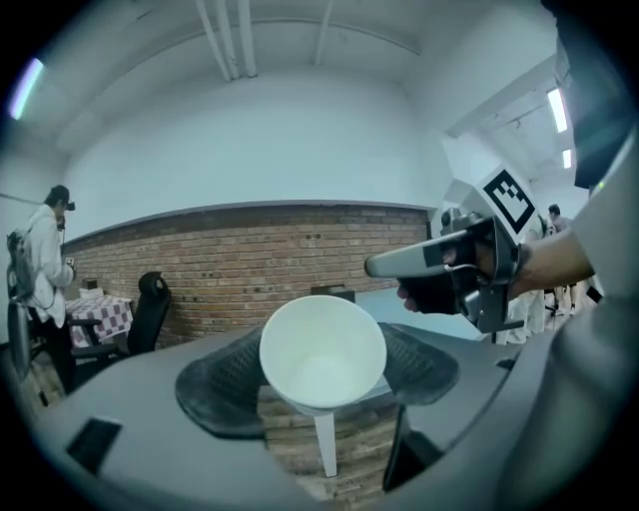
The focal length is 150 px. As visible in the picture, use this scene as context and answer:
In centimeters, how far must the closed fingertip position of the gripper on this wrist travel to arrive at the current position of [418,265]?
9.3

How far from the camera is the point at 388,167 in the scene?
3.410ft

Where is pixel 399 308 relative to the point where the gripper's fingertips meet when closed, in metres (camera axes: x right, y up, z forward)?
(0.465, -0.282, 0.709)

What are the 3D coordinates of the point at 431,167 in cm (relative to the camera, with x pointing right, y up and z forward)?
(100.7, 78.5, 108.3)

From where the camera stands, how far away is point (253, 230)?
1.003 meters

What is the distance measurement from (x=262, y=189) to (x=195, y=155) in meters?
0.626

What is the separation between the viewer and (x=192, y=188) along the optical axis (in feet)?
2.613

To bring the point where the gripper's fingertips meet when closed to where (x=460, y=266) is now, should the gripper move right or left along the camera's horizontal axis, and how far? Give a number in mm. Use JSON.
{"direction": "right", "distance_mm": 127}

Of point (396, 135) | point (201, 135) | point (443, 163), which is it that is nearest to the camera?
point (201, 135)

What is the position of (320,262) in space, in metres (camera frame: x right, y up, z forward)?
(0.000, -0.070, 1.081)

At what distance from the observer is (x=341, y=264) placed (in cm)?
110.6

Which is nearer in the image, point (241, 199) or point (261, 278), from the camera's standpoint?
point (241, 199)

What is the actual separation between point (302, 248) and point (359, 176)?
0.663 m

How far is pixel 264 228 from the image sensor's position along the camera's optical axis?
101.6 centimetres

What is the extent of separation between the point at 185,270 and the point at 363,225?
1.418m

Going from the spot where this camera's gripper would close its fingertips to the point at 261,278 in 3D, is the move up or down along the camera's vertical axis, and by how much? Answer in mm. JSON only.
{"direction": "down", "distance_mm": 127}

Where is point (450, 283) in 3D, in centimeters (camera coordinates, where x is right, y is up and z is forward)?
(14.8, -3.5, 14.0)

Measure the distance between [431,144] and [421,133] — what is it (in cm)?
21.0

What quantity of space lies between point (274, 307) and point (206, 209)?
84.2 cm

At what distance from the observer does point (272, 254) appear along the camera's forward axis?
1024 mm

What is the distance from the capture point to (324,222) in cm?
109.0

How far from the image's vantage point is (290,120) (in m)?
0.908

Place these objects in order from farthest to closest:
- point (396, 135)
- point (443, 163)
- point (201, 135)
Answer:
point (396, 135) > point (443, 163) > point (201, 135)

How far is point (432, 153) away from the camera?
1.035 meters

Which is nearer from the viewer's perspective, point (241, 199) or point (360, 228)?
point (241, 199)

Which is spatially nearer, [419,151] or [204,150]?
[204,150]

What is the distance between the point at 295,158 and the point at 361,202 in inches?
21.78
